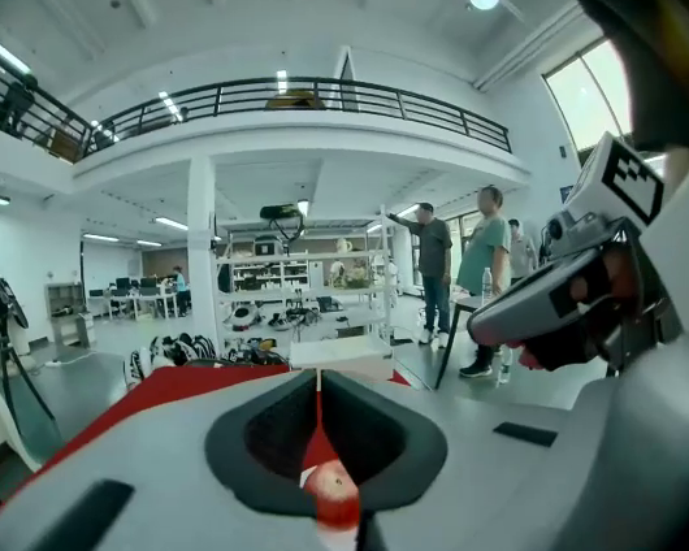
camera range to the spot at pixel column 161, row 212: 3.39 metres
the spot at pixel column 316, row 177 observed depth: 3.25 metres
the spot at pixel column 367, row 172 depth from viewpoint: 3.21 metres
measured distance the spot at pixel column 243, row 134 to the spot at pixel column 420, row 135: 2.20 metres
